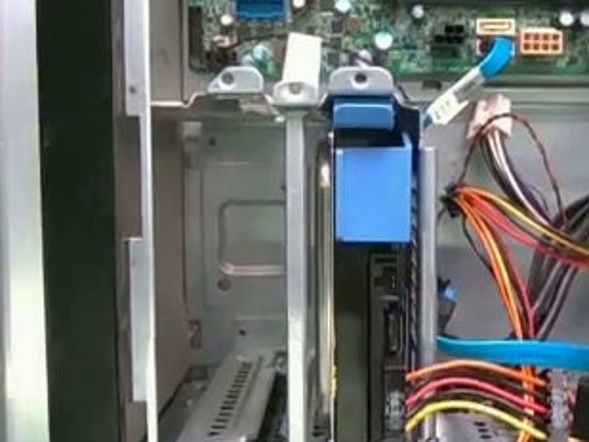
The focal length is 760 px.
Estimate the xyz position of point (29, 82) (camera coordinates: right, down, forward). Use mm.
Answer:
(-126, -67, 370)

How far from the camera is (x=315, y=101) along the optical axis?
206 millimetres

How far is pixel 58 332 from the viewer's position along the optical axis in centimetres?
20.0

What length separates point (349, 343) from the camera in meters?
0.22

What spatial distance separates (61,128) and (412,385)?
11.8 centimetres

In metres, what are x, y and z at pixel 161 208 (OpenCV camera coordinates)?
(-0.055, -0.005, 0.321)

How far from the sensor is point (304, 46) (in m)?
0.29

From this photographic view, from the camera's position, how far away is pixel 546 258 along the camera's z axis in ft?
1.01

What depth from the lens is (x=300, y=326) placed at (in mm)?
217

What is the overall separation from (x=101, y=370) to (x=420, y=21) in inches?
8.53

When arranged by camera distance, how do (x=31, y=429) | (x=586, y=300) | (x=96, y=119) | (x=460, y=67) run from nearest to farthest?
(x=96, y=119) < (x=460, y=67) < (x=586, y=300) < (x=31, y=429)

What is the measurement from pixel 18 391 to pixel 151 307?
214 mm

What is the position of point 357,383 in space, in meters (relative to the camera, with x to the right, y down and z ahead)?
(0.018, 0.047, 0.219)

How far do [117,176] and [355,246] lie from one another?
0.07 metres

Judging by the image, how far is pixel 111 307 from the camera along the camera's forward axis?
199 mm

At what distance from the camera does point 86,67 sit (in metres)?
0.19

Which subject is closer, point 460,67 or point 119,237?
point 119,237

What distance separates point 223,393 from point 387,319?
0.12 m

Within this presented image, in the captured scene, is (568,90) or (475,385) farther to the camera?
(568,90)

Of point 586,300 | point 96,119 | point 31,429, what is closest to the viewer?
point 96,119

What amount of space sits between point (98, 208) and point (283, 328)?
186mm

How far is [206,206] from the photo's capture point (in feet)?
1.21

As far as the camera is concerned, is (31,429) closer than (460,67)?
No
